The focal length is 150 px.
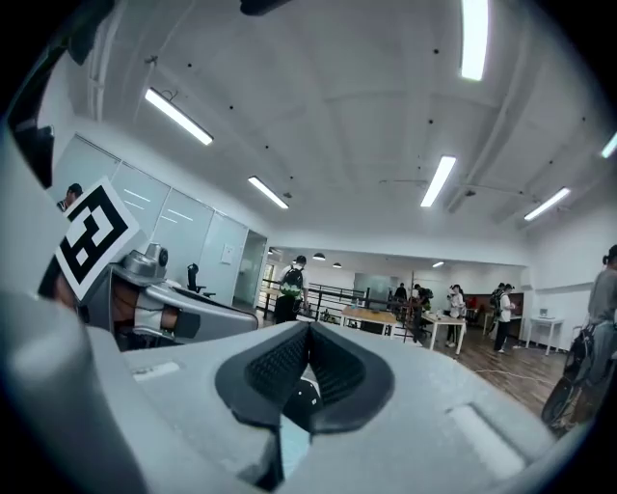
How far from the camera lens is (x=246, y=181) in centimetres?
354.2

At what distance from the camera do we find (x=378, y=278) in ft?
19.026

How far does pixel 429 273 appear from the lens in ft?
16.660

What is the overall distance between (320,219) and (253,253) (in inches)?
91.67

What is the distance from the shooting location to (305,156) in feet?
9.027

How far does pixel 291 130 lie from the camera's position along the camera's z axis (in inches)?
85.24

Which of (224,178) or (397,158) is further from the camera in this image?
(224,178)

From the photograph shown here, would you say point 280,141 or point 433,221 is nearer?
point 280,141

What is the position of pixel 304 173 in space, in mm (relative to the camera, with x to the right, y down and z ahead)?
(-158, -1779, 3234)

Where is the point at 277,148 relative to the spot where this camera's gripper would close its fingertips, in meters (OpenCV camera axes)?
(-0.678, -2.085, 2.474)

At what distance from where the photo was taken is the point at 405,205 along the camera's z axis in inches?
134.04

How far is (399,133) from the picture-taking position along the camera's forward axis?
176.5 cm

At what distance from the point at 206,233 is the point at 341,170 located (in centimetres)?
327.1

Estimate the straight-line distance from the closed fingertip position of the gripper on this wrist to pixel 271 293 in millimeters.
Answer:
3604

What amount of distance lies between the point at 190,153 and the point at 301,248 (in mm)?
3657

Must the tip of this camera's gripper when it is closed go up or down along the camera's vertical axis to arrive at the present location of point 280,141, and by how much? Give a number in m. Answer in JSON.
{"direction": "up", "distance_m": 2.113}

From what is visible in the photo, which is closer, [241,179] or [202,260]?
[202,260]

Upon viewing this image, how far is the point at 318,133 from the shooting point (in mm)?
2169

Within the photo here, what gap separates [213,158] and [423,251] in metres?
5.383

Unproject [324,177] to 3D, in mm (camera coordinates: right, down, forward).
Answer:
(326, -1700, 3274)

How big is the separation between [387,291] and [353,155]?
521.8cm

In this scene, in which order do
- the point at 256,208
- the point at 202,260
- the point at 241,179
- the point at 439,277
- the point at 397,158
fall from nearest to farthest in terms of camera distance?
the point at 397,158 < the point at 202,260 < the point at 241,179 < the point at 256,208 < the point at 439,277

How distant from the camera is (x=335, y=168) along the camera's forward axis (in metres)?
2.937

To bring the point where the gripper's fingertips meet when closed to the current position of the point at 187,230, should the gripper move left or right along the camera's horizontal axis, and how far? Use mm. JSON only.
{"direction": "left", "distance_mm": 2452}

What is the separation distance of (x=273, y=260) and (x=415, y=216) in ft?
16.563

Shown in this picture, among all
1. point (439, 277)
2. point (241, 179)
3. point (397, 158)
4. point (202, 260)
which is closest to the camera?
point (397, 158)

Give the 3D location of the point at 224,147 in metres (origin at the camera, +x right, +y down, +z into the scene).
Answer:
(-1.860, -2.163, 2.479)
